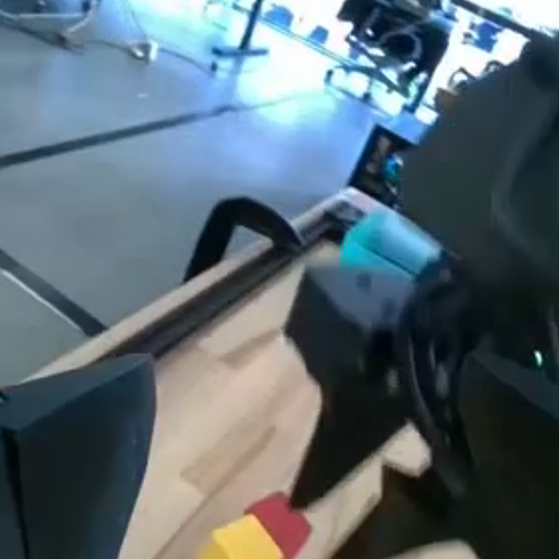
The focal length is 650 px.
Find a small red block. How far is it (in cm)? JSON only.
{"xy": [272, 514], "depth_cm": 37.3}
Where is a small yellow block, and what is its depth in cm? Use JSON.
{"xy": [240, 556], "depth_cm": 34.4}
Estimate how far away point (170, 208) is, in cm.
254.4
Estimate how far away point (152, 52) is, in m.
4.116
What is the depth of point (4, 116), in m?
2.718
